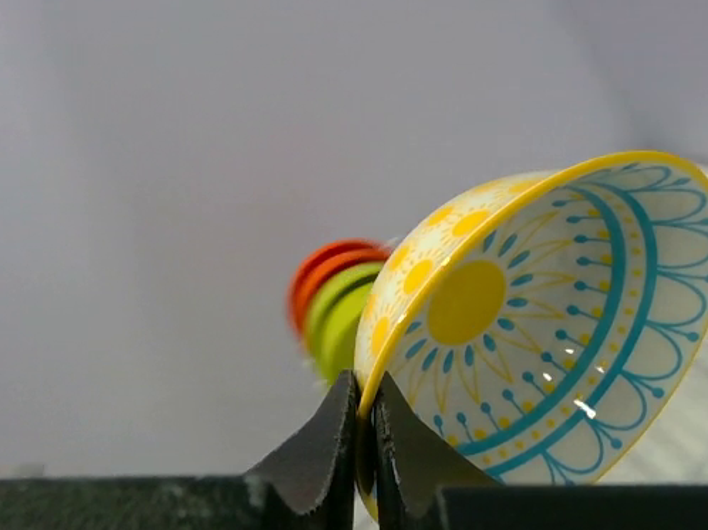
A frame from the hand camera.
Question: checking depth order, the surface at (644, 375) or the surface at (695, 91) nearer the camera?
Answer: the surface at (644, 375)

Question: checking depth order, the surface at (262, 6) or the surface at (566, 46) nearer the camera?
Answer: the surface at (262, 6)

Question: What's the z-distance of the surface at (346, 17) from the camera? A rough figure will do. Say it as you would aloud.
Answer: twenty-three inches

Question: Depth to the surface at (555, 17), please. A rough figure will do. Say it as you would aloud.
Answer: twenty-five inches

Question: The surface at (323, 7) — depth? A rough figure will do. Say it as you would aloud.
Answer: twenty-two inches

